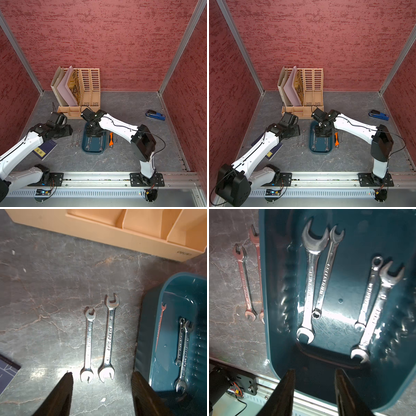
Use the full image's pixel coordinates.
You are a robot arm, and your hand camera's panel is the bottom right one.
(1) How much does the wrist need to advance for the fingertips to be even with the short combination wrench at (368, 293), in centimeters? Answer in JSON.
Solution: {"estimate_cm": 8.8}
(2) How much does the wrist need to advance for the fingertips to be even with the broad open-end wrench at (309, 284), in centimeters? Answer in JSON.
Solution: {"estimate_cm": 10.9}
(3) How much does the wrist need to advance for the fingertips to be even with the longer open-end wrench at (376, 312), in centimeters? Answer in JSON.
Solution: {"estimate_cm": 8.2}
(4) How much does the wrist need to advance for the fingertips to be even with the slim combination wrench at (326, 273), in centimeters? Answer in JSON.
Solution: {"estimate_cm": 10.5}
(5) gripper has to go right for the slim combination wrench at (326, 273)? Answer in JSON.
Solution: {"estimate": true}
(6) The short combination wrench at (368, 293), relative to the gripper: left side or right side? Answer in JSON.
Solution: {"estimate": "right"}
